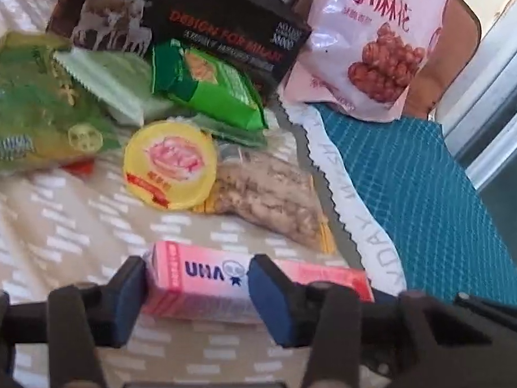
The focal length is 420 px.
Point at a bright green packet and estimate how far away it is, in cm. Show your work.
Pixel: (211, 85)
Edges: (151, 60), (263, 109)
Span in the image = sqrt((263 - 151)**2 + (109 - 60)**2) = 122 px
Physical span ~ 8.1 cm
Depth = focal length * physical span / span in the image = 420 * 8.1 / 122 = 27.9 cm
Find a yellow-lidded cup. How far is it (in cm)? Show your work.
Pixel: (170, 164)
Edges: (122, 162), (217, 168)
Span in the image = sqrt((217 - 122)**2 + (168 - 162)**2) = 95 px
Physical span ~ 4.7 cm
Depth = focal length * physical span / span in the image = 420 * 4.7 / 95 = 20.8 cm
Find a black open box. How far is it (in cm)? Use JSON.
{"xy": [183, 17], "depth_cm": 30.2}
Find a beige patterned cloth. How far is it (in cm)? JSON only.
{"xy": [13, 232], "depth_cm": 16.2}
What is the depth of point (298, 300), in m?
0.10
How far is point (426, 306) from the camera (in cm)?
8.4
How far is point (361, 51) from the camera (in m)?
0.40
